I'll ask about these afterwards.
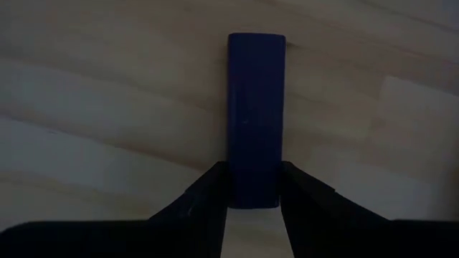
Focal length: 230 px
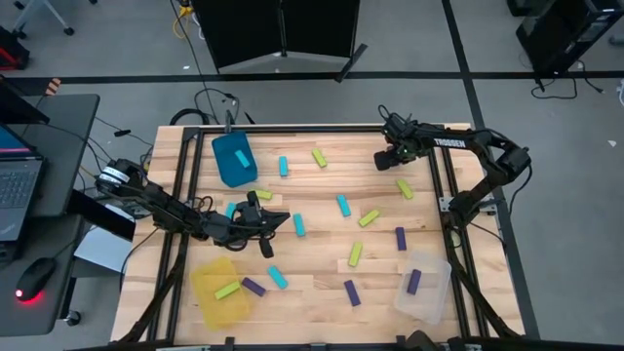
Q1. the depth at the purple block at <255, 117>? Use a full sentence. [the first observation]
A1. Measured from the camera, the purple block at <255, 117> is 10.1 cm away.

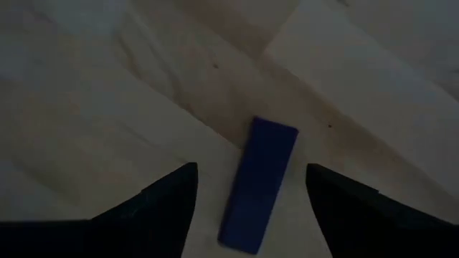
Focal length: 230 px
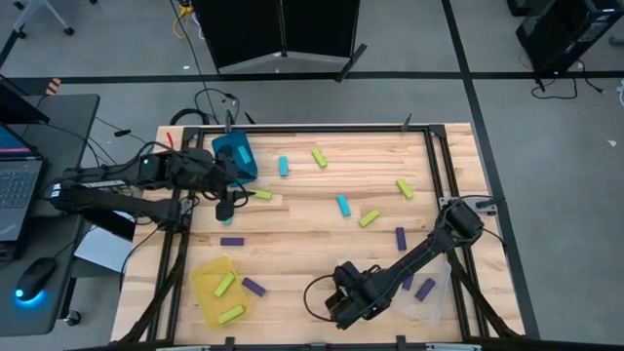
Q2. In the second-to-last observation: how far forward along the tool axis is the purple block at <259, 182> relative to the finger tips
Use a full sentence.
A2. Measured along the approach axis, the fingertips are short of the purple block at <259, 182> by 2.1 cm.

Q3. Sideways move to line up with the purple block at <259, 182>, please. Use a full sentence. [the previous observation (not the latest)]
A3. The TCP must translate sideways to align with the purple block at <259, 182>, by 0.6 cm right.

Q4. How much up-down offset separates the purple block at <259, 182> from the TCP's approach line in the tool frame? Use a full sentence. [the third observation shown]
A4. In the wrist view, the vertical jog that puts the tool tip in line with the purple block at <259, 182> is 2.0 cm down.

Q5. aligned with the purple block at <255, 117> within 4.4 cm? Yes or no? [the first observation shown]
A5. Yes.

